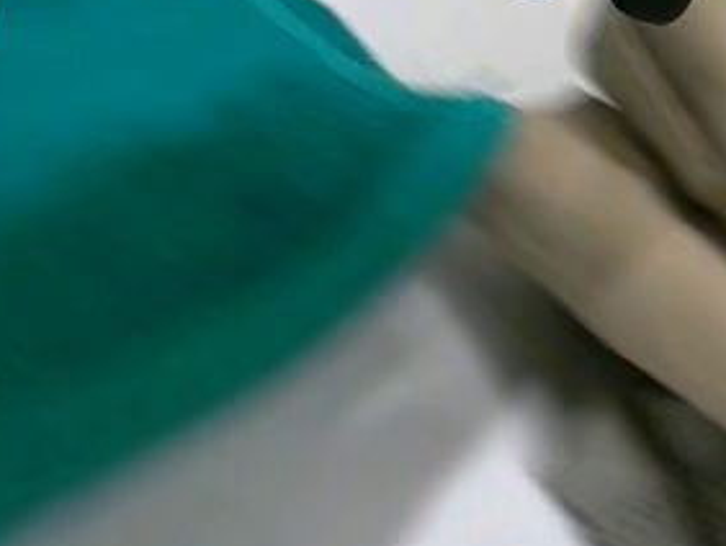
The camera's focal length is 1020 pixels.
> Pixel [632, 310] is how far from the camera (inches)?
The camera is 9 in from pixel [632, 310].
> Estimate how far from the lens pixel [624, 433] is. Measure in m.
I'd say 0.24 m.
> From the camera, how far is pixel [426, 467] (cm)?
Its depth is about 22 cm.
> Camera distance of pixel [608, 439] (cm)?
Somewhere near 24 cm.
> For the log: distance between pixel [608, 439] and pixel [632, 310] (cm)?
Close to 3 cm.
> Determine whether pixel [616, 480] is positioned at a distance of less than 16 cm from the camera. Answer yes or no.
No
